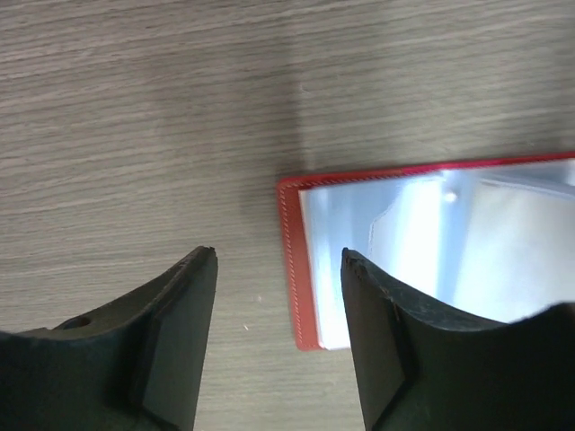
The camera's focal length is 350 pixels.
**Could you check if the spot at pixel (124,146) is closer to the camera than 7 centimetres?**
No

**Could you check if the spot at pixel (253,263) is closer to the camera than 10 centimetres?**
No

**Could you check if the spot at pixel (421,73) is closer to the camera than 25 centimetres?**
Yes

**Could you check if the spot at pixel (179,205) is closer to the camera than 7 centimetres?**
No

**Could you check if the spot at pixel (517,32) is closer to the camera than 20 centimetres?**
Yes

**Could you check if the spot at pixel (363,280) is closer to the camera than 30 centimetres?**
Yes

